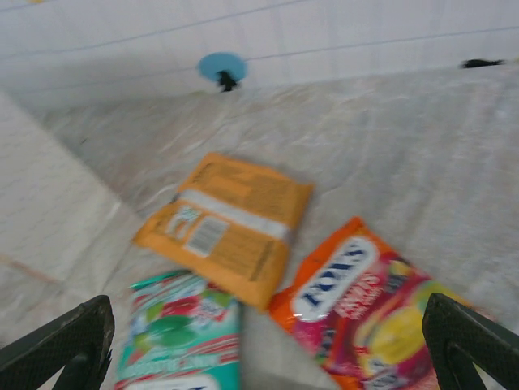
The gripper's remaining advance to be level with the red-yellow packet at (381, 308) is 13 cm.
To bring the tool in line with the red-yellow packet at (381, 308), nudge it right.
